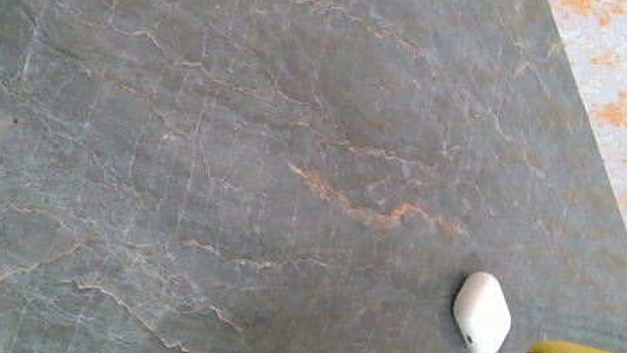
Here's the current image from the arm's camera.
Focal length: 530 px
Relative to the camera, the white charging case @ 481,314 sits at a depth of 36.5cm.
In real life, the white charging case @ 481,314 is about 5.9cm long.
